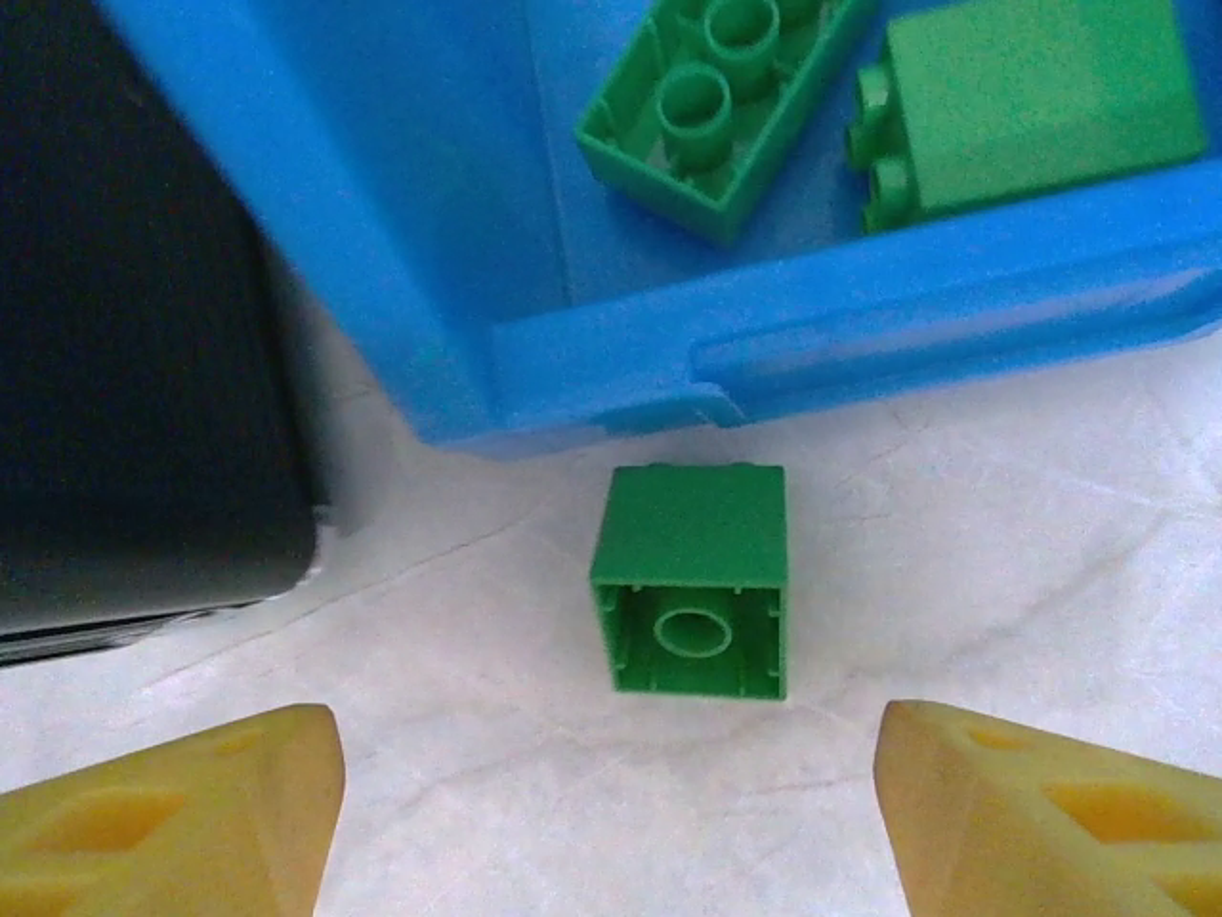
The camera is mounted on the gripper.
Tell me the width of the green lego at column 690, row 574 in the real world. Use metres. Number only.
0.031

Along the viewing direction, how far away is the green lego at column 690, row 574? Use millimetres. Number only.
120

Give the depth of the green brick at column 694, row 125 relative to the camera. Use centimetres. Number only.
14.0

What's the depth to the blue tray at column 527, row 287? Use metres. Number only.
0.127

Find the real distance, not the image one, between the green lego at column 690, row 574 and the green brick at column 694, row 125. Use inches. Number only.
3.3

